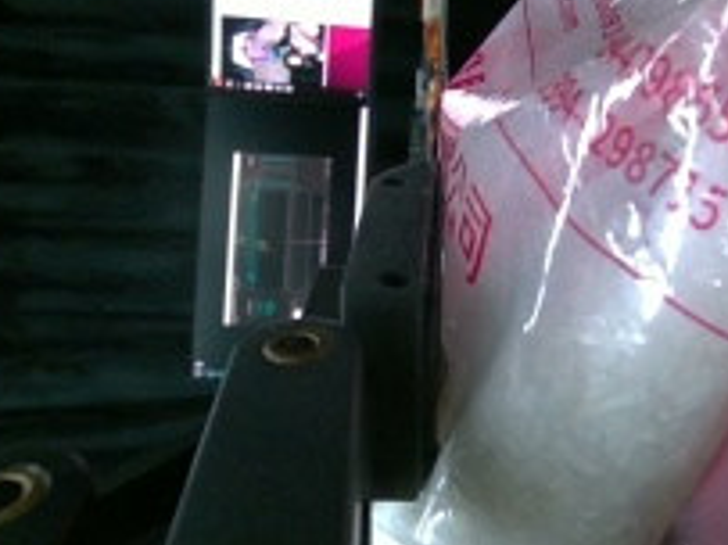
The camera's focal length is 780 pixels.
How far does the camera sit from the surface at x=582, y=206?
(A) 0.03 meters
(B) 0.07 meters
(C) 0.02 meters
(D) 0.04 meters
B
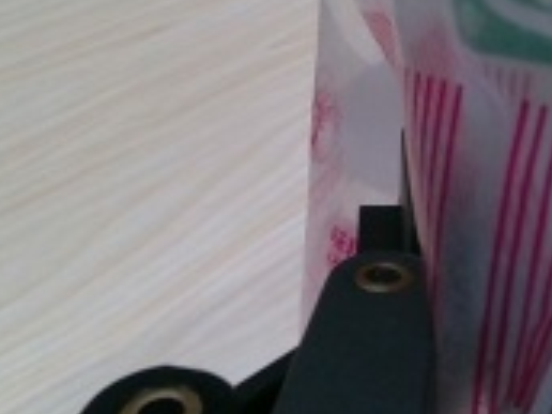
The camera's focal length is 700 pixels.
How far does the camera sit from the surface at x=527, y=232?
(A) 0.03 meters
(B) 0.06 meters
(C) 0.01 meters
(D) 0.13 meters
B
